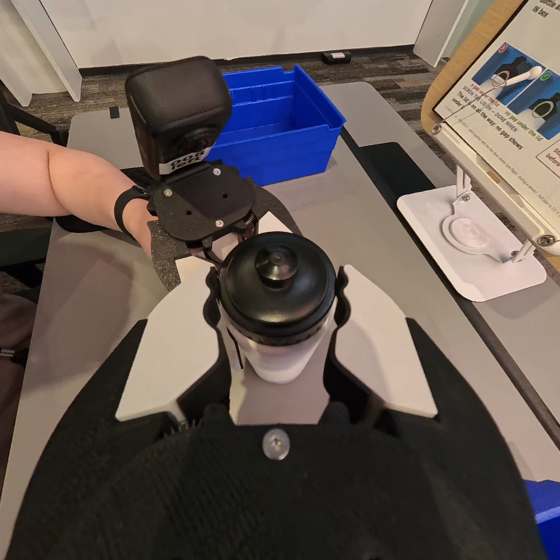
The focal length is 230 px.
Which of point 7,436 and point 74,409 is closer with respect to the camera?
point 74,409

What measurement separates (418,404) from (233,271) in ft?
0.307

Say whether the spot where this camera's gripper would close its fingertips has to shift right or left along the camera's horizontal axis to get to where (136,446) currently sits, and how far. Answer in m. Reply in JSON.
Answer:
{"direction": "left", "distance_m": 0.031}

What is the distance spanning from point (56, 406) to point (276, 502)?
35.8 cm

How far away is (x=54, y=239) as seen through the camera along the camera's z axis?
0.377 metres

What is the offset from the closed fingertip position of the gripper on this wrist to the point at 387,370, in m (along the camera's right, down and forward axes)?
(0.034, 0.033, -0.075)

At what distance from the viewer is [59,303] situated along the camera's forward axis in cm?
32.8

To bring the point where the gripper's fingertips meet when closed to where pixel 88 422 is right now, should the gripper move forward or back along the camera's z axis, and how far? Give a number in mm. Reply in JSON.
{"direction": "back", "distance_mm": 88}

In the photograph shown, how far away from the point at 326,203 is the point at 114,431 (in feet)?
1.442

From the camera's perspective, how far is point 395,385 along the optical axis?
0.066 meters

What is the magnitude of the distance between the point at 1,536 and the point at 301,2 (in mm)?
3275

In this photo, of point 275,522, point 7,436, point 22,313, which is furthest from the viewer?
point 22,313

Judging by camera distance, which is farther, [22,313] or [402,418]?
[22,313]

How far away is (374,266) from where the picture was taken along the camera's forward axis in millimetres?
376

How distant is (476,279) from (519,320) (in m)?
0.077

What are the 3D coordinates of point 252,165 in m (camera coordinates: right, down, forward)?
(-0.046, -0.193, 0.396)

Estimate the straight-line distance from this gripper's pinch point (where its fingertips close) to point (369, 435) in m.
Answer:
0.104

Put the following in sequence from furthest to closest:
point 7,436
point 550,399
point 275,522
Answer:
point 550,399 → point 7,436 → point 275,522

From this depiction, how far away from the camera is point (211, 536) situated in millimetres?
39

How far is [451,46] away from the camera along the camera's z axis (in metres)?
2.505

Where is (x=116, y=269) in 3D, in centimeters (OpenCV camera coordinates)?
(-24.8, -1.6, 35.6)

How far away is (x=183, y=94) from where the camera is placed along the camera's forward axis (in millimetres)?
101

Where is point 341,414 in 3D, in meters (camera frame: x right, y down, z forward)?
(0.015, 0.033, 0.059)

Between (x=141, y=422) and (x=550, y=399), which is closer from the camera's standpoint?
(x=141, y=422)

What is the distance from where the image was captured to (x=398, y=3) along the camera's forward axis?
2.260 meters

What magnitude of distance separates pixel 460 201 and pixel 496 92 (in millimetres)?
201

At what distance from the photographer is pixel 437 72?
2415mm
